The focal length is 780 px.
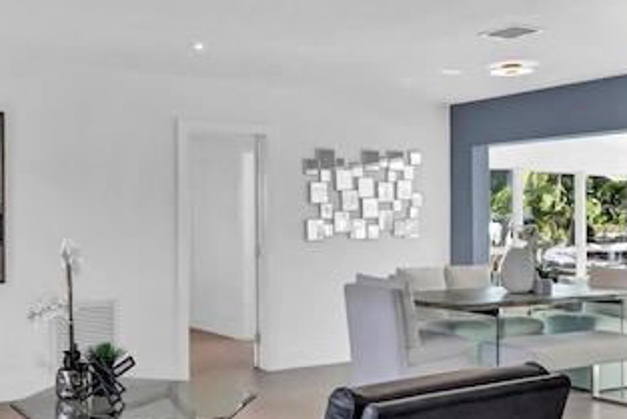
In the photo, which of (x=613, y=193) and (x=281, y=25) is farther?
(x=613, y=193)

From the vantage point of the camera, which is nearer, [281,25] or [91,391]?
[91,391]

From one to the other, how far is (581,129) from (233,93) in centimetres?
304

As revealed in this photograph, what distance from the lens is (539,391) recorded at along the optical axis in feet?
6.39

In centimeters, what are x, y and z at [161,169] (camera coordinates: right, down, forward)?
(-123, -32, 616)

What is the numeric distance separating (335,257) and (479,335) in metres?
2.36

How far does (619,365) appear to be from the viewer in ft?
19.6

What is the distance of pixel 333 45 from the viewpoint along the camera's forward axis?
17.6ft

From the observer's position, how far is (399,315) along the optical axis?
16.0ft

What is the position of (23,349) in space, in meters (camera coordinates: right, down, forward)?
(-2.12, 1.02, 5.48)

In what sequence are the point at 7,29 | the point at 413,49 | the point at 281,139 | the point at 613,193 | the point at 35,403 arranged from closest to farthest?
the point at 35,403 < the point at 7,29 < the point at 413,49 < the point at 281,139 < the point at 613,193

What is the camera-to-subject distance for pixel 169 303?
6199 millimetres

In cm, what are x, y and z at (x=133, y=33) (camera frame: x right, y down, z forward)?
(-114, -111, 484)

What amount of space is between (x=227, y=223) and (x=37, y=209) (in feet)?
12.3

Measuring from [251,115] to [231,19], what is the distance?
7.15 ft

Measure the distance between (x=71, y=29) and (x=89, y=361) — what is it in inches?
85.4

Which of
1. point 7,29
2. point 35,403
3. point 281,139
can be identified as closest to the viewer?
point 35,403

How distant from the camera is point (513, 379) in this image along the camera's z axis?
196 centimetres

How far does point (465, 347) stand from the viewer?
516cm

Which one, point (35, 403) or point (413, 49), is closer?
point (35, 403)

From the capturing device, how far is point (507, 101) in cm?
767

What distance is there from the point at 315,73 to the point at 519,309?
97.8 inches

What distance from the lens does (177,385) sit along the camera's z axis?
13.0 feet
